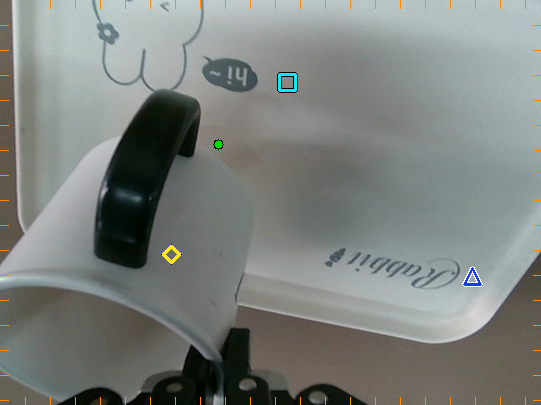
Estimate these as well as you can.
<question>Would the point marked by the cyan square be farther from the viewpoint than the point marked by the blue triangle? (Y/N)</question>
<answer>N</answer>
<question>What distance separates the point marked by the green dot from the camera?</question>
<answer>Its depth is about 234mm.</answer>
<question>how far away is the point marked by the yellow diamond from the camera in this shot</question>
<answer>About 143mm.</answer>
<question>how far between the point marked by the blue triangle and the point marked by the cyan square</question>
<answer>approx 177mm</answer>
